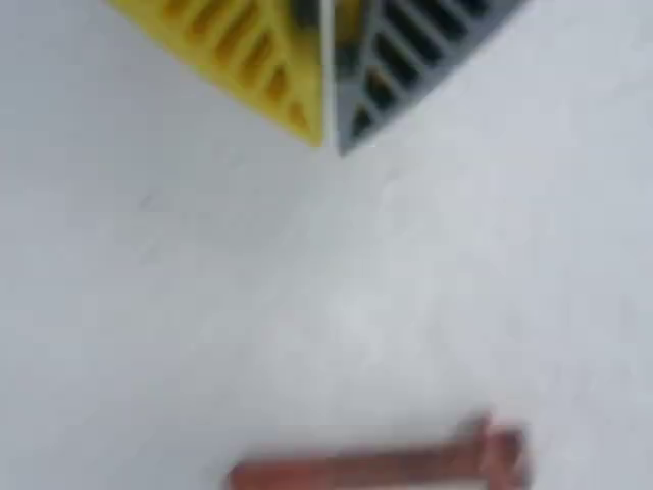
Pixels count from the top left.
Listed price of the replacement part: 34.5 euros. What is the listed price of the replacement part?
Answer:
34.5 euros
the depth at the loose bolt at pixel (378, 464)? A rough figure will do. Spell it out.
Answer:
one hundred ninety millimetres
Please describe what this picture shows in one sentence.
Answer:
The picture shows a blurry, reddish-brown, bolt-like object lying on a pale surface, with one yellow and one grey slotted gripper finger at the top.
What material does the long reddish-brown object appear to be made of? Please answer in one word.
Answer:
Metal
